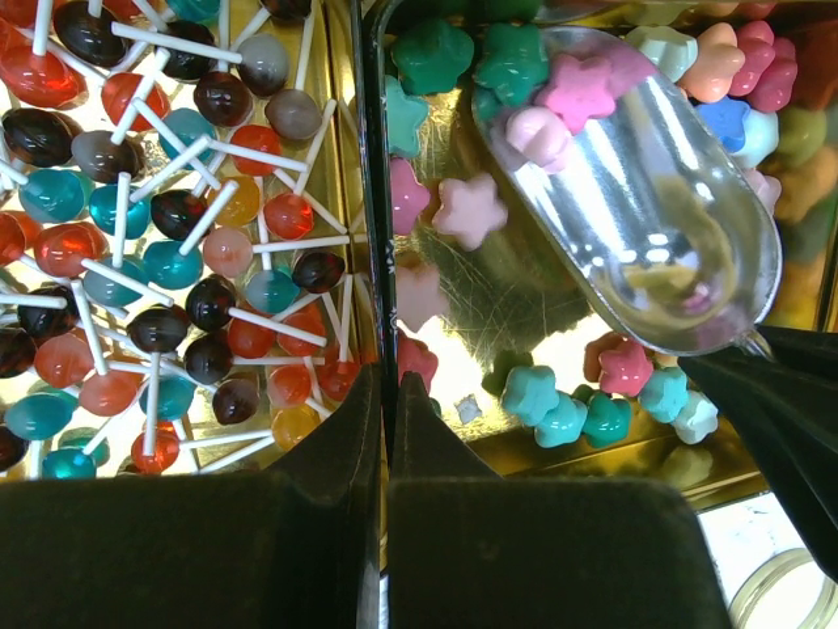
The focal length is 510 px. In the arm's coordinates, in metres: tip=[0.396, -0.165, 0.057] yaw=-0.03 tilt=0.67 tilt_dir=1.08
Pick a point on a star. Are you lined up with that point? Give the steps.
Star: pixel (473, 212)
Where the gripper would land if lowered straight down: (375, 353)
Offset right in the picture ~ 0.037 m
Offset up in the picture ~ 0.046 m
Picture right, in the arm's axes = (cos(yaw), sin(yaw)) = (cos(-0.03), sin(-0.03)) = (1.000, -0.030)
Picture up, in the arm's axes = (-sin(yaw), cos(yaw)) = (0.030, 1.000)
Move = offset right * picture right + offset up * picture up = 0.037 * (1.000, -0.030) + 0.046 * (0.030, 1.000) = (0.038, 0.045) m
Goal = tip + move = (0.396, -0.165) + (0.038, 0.045) = (0.434, -0.120) m
Distance to move = sqrt(0.038**2 + 0.045**2) = 0.059 m
Lined up (within 0.02 m)? 0.059 >= 0.02, so no
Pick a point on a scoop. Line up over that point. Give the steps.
Scoop: pixel (668, 241)
Where the gripper would land if lowered straight down: (375, 353)
Offset right in the picture ~ 0.091 m
Offset up in the picture ~ 0.038 m
Picture right, in the arm's axes = (cos(yaw), sin(yaw)) = (cos(-0.03), sin(-0.03)) = (1.000, -0.030)
Picture up, in the arm's axes = (-sin(yaw), cos(yaw)) = (0.030, 1.000)
Move = offset right * picture right + offset up * picture up = 0.091 * (1.000, -0.030) + 0.038 * (0.030, 1.000) = (0.092, 0.035) m
Goal = tip + move = (0.396, -0.165) + (0.092, 0.035) = (0.488, -0.130) m
Distance to move = sqrt(0.092**2 + 0.035**2) = 0.098 m
Lined up before moving (within 0.02 m)? 0.098 >= 0.02, so no
